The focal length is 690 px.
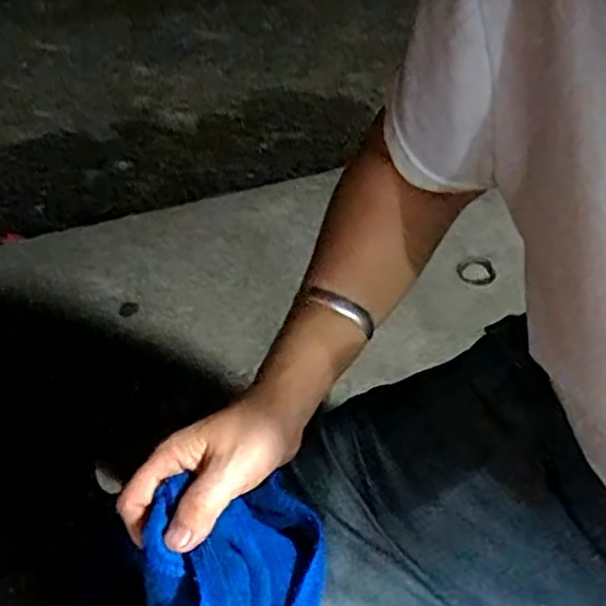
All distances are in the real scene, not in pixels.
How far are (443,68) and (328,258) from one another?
0.535 ft

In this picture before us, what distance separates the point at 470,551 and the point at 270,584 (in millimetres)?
134

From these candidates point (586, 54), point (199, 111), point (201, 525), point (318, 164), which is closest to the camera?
point (586, 54)

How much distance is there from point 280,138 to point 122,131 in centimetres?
47.9

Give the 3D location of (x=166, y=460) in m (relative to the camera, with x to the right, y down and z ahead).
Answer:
(-0.079, 0.091, 0.389)

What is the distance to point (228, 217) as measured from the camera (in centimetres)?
151.6

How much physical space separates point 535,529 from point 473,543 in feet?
0.123

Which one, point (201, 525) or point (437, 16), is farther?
point (201, 525)

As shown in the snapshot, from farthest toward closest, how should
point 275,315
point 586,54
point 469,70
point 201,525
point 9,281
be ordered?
1. point 275,315
2. point 9,281
3. point 201,525
4. point 469,70
5. point 586,54

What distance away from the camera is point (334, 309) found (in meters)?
0.437

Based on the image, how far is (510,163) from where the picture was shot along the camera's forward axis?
333 mm

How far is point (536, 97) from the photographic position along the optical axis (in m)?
0.285

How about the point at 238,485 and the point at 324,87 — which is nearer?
the point at 238,485

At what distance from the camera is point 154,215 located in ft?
4.791

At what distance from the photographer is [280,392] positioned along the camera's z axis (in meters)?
0.407

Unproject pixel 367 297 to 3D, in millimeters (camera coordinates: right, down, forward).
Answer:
(41, -3, 448)

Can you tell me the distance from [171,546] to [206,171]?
157.1cm

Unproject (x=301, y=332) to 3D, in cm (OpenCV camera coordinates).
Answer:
(-0.2, 1.9, 42.5)

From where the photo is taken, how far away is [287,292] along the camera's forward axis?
1455 mm

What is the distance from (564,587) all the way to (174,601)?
0.759ft

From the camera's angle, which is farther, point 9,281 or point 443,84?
point 9,281

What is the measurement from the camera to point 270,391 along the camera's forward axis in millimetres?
405

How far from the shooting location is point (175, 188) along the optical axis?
72.22 inches
